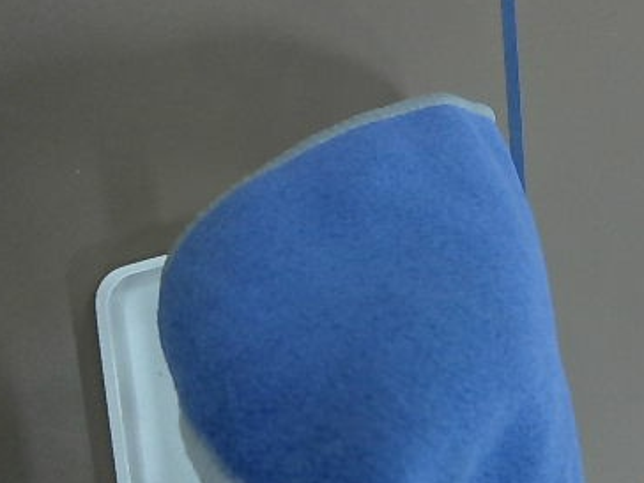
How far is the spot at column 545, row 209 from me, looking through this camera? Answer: The spot at column 545, row 209 sits about 42.2 centimeters away.
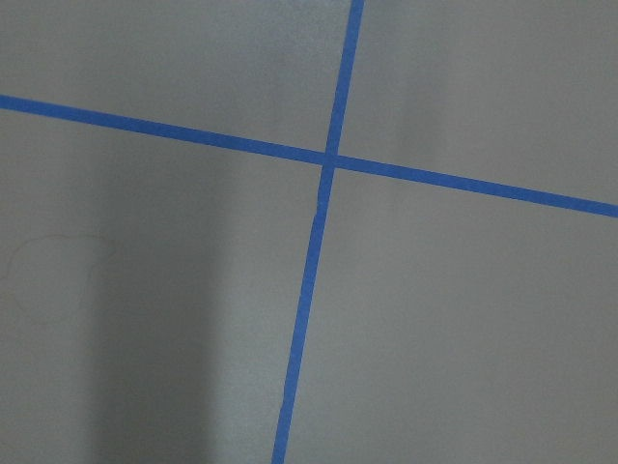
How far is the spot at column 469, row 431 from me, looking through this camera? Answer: The spot at column 469, row 431 sits about 37.1 centimeters away.
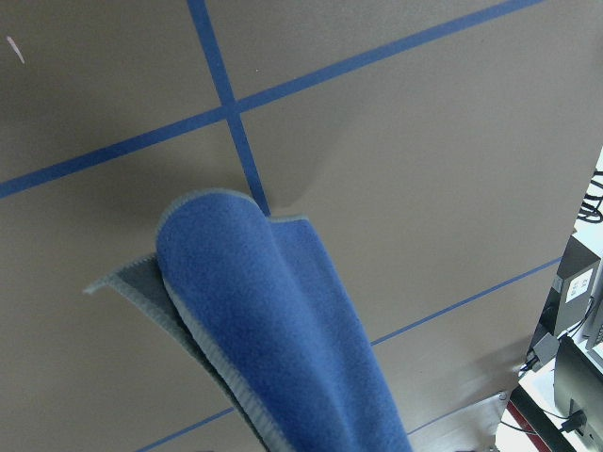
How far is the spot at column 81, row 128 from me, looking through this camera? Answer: The spot at column 81, row 128 sits about 28.0 centimeters away.
